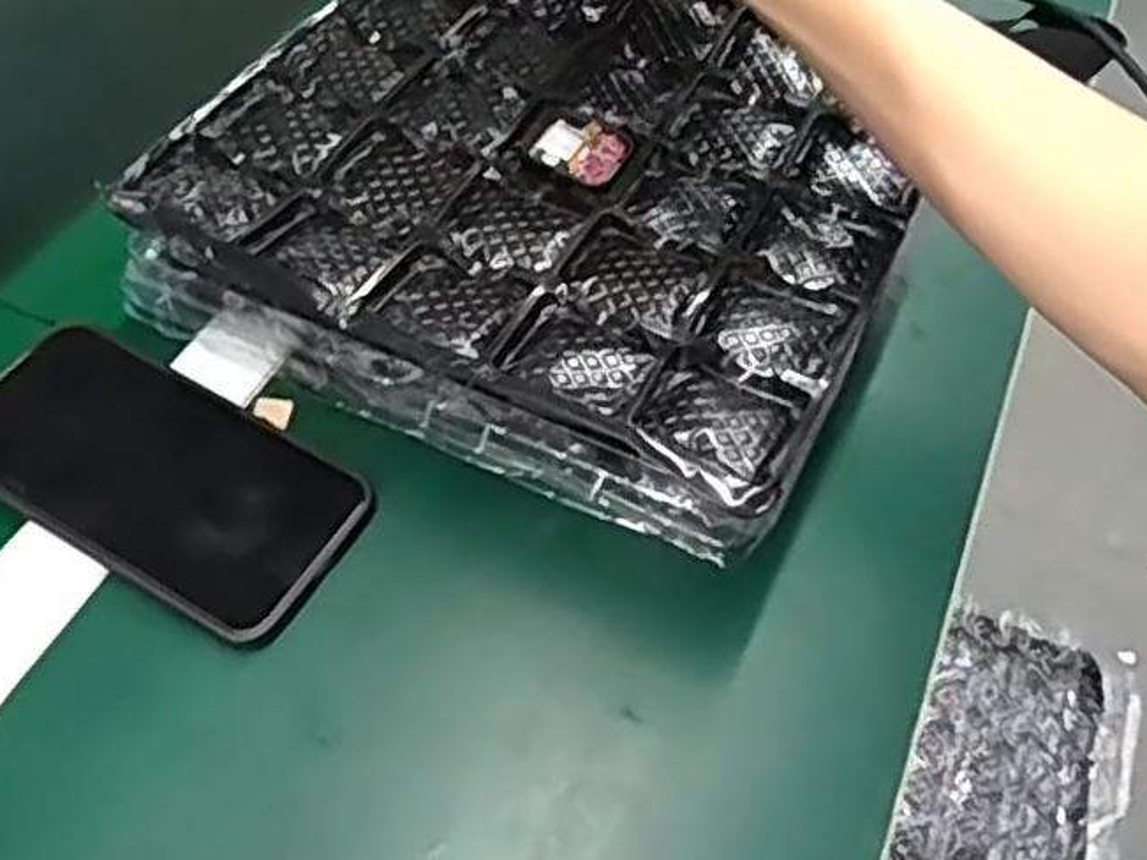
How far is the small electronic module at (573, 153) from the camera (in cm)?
46.5
